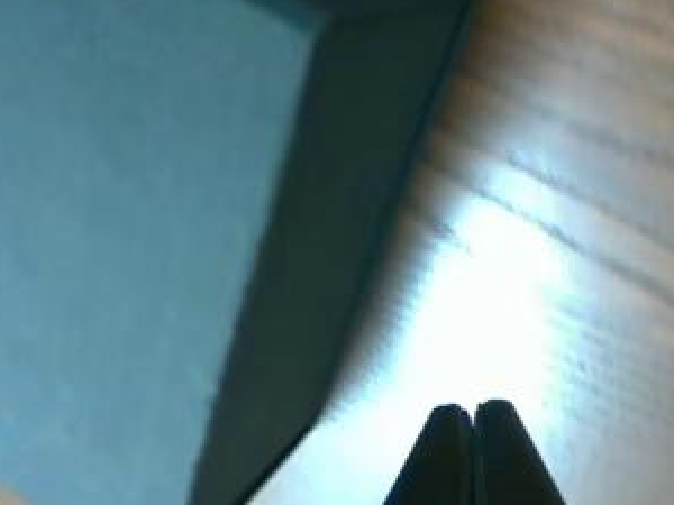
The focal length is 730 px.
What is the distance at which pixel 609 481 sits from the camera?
0.231m

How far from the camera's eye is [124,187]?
167 mm

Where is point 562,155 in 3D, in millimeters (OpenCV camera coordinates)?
(63, -27, 196)

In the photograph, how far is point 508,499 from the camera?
0.219ft

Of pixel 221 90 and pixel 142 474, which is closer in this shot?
pixel 221 90

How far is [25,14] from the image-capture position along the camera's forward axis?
0.161 meters

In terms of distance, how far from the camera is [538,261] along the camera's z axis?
21.3 centimetres

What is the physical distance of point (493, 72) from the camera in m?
0.198

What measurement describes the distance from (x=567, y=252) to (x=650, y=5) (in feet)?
0.243

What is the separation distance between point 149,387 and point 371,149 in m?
0.079

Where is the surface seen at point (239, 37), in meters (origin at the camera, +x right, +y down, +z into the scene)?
(-0.018, -0.040, 0.137)

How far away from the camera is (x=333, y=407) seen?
0.920 feet

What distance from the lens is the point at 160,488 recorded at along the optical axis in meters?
0.204

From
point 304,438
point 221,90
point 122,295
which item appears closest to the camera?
point 221,90

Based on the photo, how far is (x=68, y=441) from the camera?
0.216 m

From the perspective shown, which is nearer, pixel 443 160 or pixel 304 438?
pixel 443 160

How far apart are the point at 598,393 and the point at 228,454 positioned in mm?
110

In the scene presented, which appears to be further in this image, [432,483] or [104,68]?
[104,68]

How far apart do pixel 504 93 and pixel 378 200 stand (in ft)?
0.155

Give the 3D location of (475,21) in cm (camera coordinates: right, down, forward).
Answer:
(3.8, -6.4, 19.4)

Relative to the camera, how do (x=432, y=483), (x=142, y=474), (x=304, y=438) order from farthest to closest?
1. (x=304, y=438)
2. (x=142, y=474)
3. (x=432, y=483)

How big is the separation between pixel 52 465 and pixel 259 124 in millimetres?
132

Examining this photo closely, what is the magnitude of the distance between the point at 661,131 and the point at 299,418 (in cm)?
15.5
